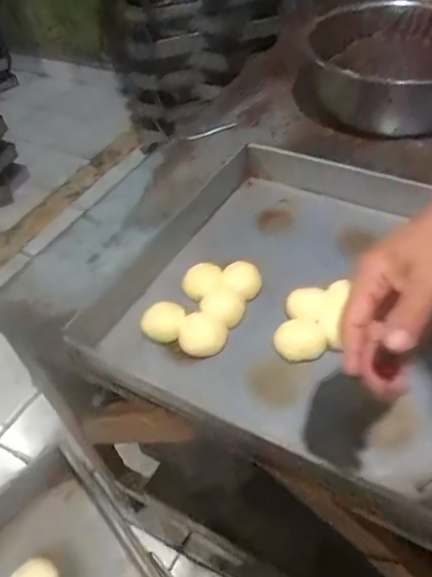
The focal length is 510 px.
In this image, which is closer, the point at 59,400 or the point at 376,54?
the point at 59,400

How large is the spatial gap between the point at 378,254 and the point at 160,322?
0.34m

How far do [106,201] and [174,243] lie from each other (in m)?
0.19

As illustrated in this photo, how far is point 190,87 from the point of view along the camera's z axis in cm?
197.4

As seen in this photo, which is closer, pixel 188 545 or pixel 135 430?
pixel 135 430

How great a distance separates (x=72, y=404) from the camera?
0.90 metres

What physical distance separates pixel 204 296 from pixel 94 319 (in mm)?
168

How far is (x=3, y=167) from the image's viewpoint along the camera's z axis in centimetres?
230.7

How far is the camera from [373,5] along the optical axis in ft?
3.42

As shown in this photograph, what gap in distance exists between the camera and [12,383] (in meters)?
1.71

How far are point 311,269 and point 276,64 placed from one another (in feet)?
2.05

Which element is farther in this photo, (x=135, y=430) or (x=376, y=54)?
(x=376, y=54)

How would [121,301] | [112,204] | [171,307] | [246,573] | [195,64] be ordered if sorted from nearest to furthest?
[171,307] → [121,301] → [112,204] → [246,573] → [195,64]

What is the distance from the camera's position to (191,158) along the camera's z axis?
3.041 feet

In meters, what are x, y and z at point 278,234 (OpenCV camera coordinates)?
(0.098, -0.084, 0.793)

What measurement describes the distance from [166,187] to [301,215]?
242 millimetres

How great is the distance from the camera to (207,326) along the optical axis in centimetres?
64.9

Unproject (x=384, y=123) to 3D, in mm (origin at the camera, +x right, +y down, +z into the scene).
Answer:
(304, -297, 913)

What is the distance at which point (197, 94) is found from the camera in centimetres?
201.6

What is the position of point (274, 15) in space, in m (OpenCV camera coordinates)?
(0.216, -1.002, 1.874)

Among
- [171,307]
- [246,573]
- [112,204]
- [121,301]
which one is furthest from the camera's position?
[246,573]

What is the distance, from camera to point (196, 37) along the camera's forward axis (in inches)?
71.38

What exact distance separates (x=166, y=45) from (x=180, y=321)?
58.80 inches
